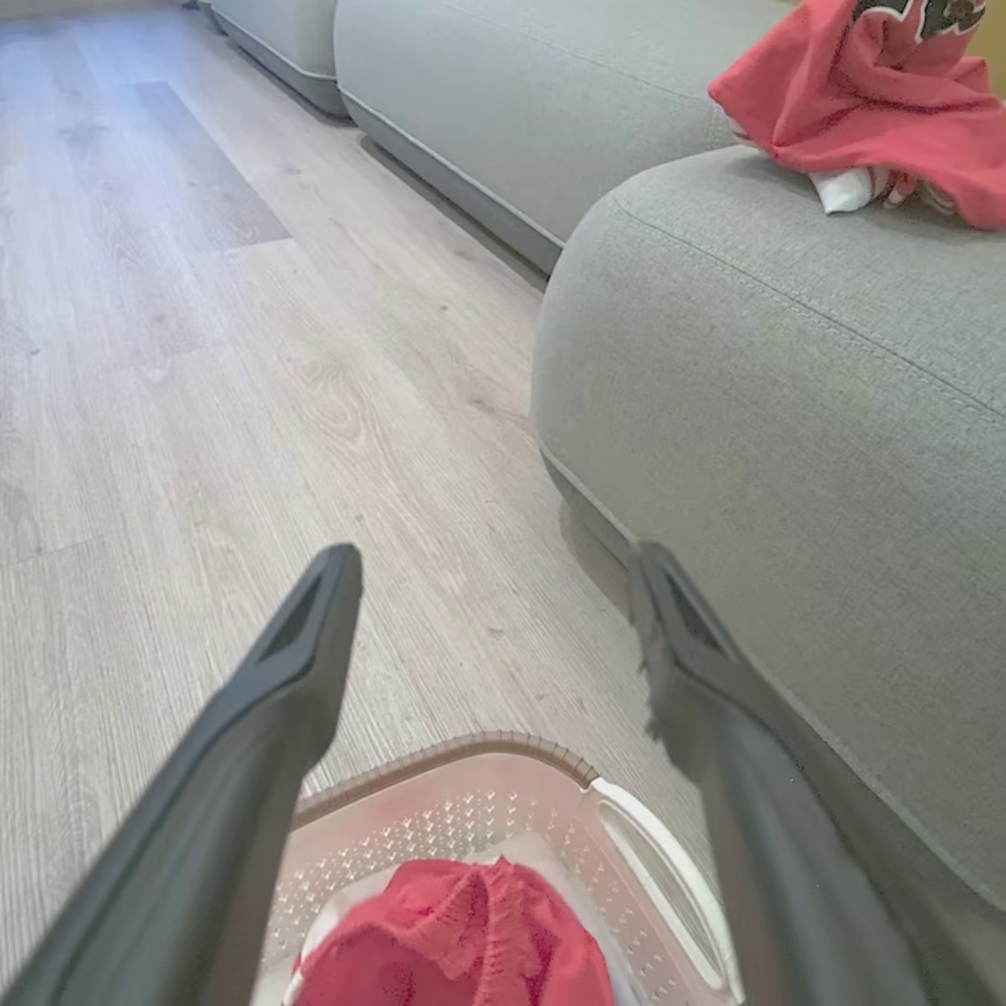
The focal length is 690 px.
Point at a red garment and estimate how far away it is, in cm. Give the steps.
Position in the image: (855, 92)
Opposite edges: (730, 114), (1005, 114)
Size in the image = 1005 - 730 = 275 px
True size ~ 16.2 cm
Depth = focal length * true size / size in the image = 690 * 16.2 / 275 = 40.6 cm
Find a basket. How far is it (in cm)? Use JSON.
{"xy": [495, 787], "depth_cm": 40.6}
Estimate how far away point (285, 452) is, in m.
0.79
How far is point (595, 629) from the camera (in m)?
0.63
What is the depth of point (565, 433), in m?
0.58
